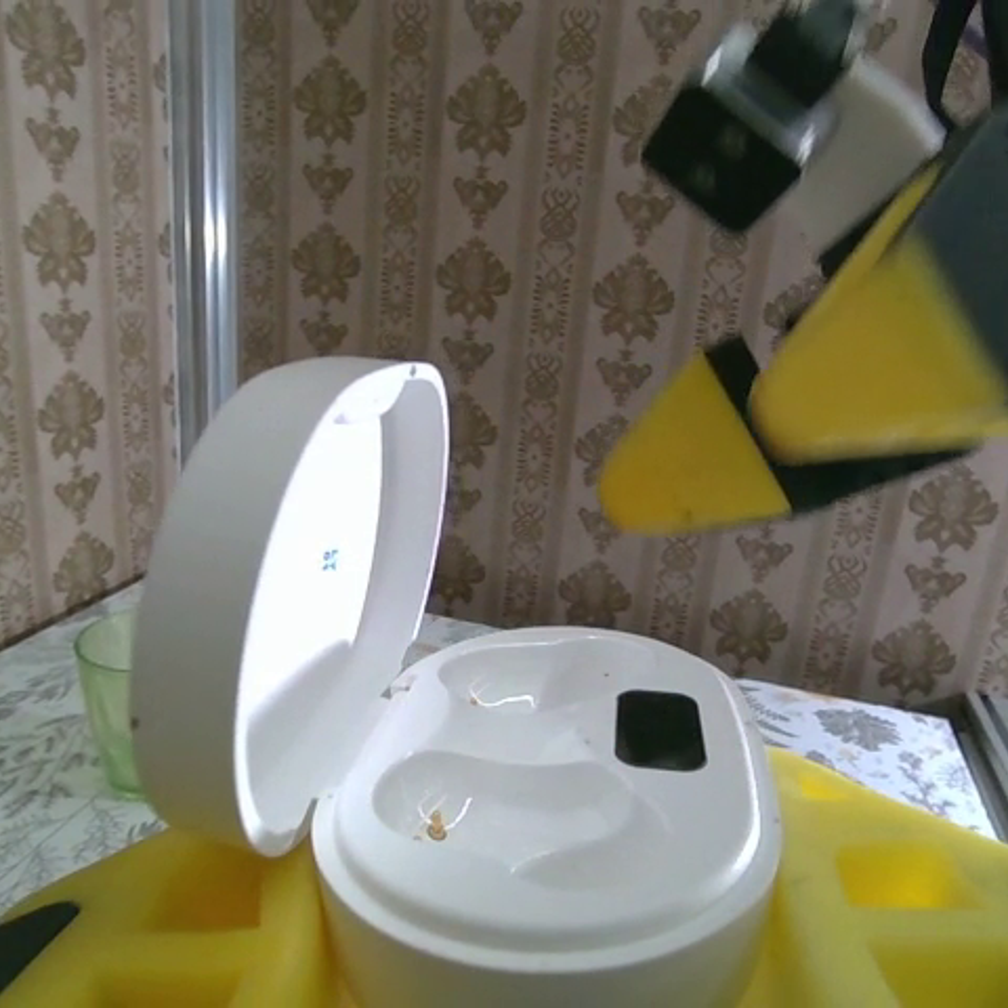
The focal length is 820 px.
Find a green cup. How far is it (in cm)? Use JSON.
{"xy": [106, 641], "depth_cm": 46.9}
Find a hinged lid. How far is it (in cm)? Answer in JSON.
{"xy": [246, 530], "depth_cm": 5.6}
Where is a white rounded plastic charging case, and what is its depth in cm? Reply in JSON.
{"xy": [544, 828], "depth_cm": 6.3}
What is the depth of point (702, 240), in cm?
65.7
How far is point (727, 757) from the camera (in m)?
0.073
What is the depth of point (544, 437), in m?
0.733
